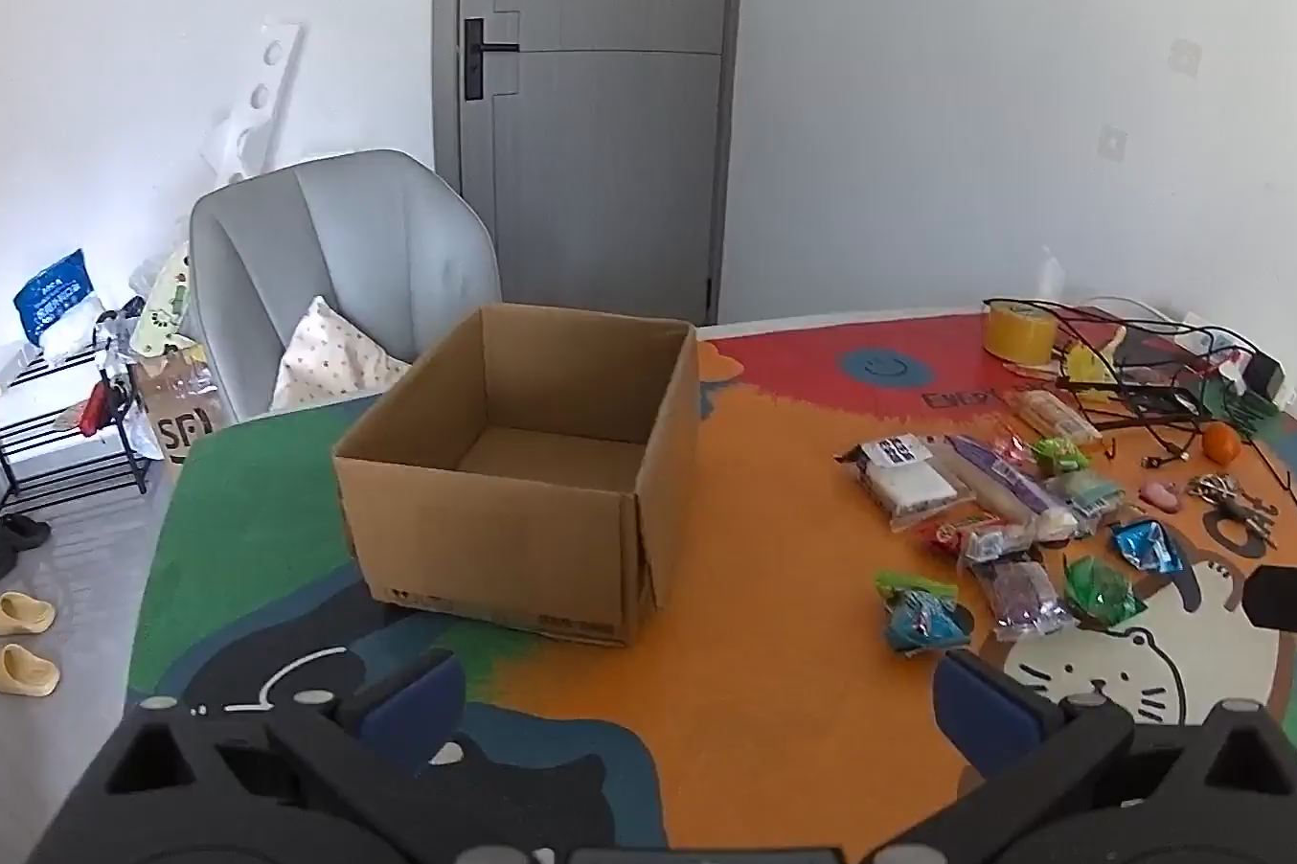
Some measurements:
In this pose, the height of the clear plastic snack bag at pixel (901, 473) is 31mm.
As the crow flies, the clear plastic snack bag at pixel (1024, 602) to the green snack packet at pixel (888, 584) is 81mm.
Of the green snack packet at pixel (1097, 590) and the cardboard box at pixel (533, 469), the green snack packet is less tall.
